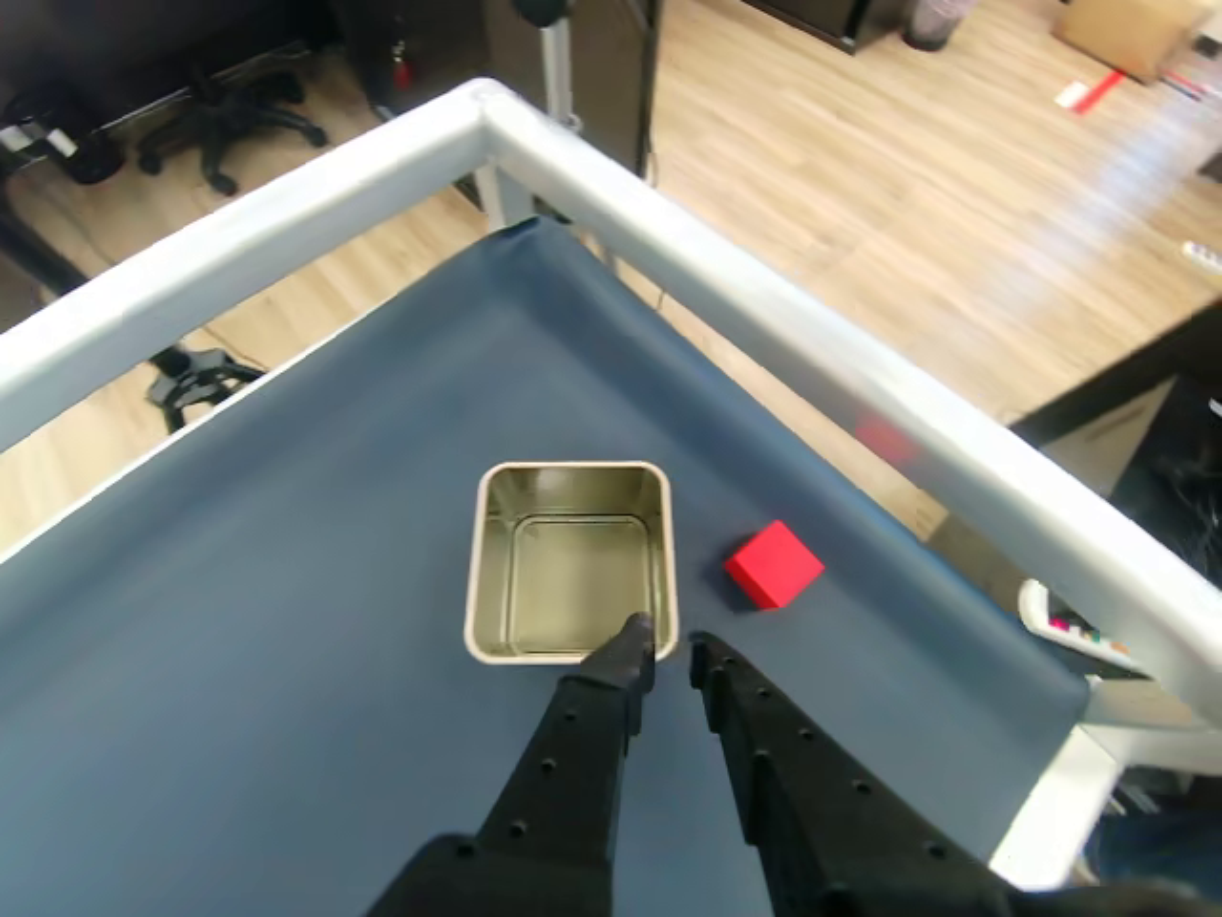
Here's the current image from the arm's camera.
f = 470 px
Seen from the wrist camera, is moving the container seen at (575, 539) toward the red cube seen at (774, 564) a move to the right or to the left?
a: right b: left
a
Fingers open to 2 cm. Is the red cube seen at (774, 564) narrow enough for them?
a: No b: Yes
a
